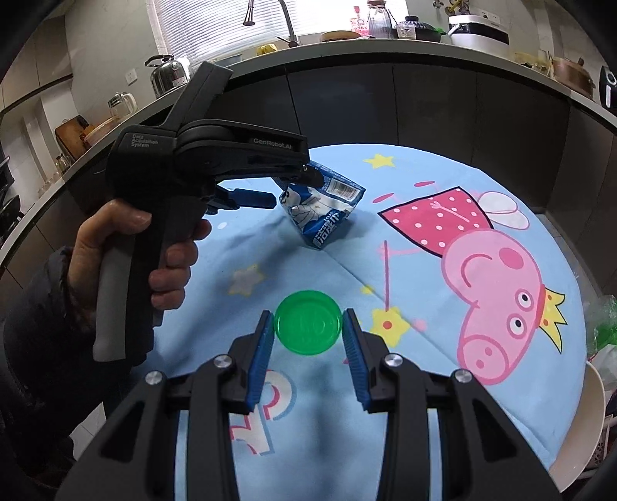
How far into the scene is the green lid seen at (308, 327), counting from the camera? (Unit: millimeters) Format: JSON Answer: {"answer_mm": 124}
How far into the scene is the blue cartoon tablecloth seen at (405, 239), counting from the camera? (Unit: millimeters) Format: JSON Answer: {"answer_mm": 214}
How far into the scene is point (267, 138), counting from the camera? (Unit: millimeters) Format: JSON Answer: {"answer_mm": 132}
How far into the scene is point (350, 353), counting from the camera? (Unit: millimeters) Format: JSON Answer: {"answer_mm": 96}
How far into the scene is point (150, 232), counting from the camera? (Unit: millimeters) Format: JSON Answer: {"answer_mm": 117}
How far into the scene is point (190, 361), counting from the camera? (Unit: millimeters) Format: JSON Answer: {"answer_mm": 167}
